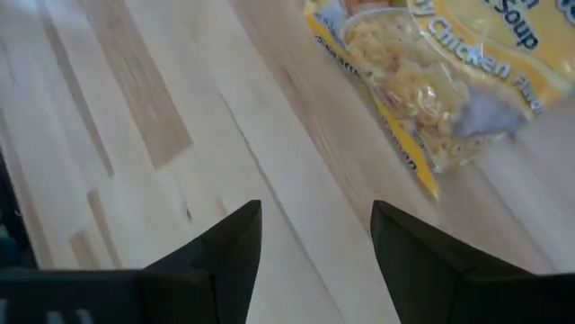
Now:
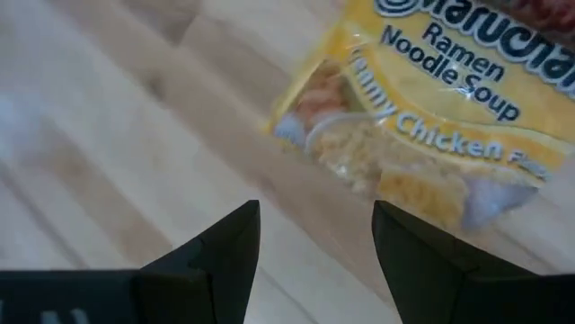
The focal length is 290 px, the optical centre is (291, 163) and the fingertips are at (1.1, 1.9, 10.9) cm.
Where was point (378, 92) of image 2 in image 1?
out of view
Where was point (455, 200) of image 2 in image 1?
[455, 104]
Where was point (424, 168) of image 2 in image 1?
[438, 70]
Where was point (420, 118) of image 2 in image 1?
[450, 25]
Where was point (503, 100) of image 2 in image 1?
[528, 27]
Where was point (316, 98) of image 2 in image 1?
out of view
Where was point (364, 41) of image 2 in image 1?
out of view
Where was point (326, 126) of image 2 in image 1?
[366, 14]
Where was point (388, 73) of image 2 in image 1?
out of view
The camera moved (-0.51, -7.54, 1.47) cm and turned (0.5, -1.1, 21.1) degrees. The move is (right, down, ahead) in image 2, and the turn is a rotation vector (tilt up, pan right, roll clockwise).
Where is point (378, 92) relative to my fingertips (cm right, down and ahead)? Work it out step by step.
Same point in image 1: out of view, so can't triangulate
Depth ≈ 13.7 cm
Right of the camera = (x − centre x) × depth / focal length = (378 − 291) × 13.7 / 290 = 4.1 cm
Down from the camera = (y − centre y) × depth / focal length = (92 − 163) × 13.7 / 290 = -3.4 cm
Offset = (right, down, depth) − fingertips = (4.1, -3.4, 13.7) − (1.1, 1.9, 10.9) = (3.0, -5.3, 2.8) cm
Between the fingers? no
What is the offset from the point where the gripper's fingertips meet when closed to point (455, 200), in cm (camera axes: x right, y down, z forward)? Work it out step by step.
Same point in image 1: (455, 104)
Lens distortion: small
Corrected for the turn = (455, 104) rotated by (-0.5, 1.1, -21.1) degrees = (430, 50)
Shift in y = 50 − 200 = -150 px
Pixels from centre = 50 − 163 = -113 px
Depth = (focal length × move down − pixels from centre × move ahead) / shift = (290 × (-7.54) − (-113) × 1.47) / (-150) = (-2186.6 − (-166.11)) / (-150) = -2020.49 / (-150) = 13.5 cm
Right of the camera = (x − centre x) × depth / focal length = (455 − 291) × 13.5 / 290 = 7.6 cm
Down from the camera = (y − centre y) × depth / focal length = (200 − 163) × 13.5 / 290 = 1.7 cm
Offset = (right, down, depth) − fingertips = (7.6, 1.7, 13.5) − (1.1, 1.9, 10.9) = (6.5, -0.2, 2.6) cm
Between the fingers? no
